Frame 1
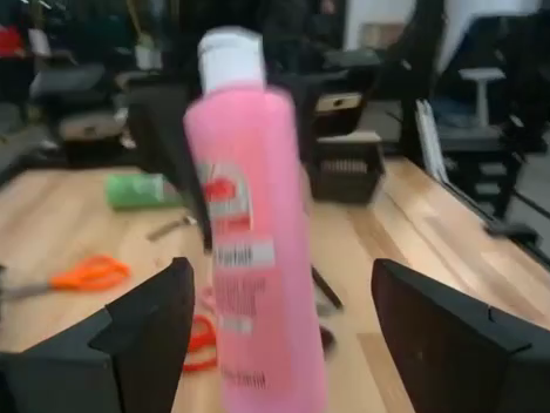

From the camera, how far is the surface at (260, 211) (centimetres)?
14.8

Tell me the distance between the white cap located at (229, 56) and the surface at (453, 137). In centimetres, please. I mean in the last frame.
73.9

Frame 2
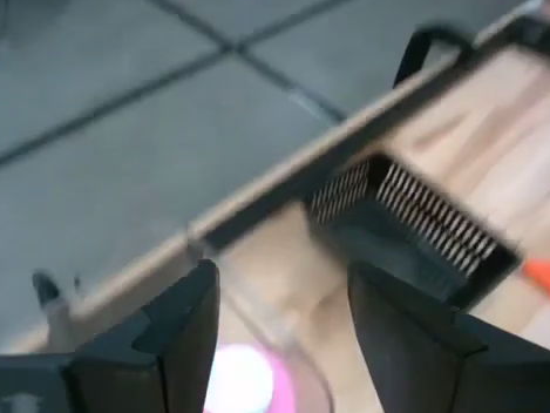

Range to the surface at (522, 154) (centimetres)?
45.4

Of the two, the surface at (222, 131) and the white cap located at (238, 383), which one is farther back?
surface at (222, 131)

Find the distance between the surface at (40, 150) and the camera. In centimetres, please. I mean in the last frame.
161.9

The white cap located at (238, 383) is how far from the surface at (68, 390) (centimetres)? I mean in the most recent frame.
26.3

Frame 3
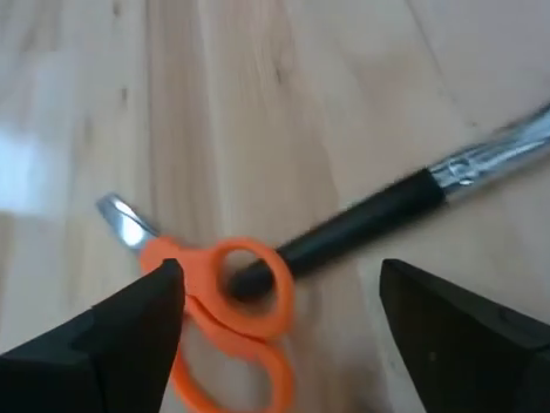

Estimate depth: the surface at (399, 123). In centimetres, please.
12.9

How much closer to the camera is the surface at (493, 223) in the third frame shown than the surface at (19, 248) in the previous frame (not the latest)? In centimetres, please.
122.0

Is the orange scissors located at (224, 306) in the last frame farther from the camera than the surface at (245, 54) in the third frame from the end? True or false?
False.

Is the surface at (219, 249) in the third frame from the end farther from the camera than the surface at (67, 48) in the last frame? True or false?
False.

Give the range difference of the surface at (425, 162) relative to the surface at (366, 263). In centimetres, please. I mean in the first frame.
26.8

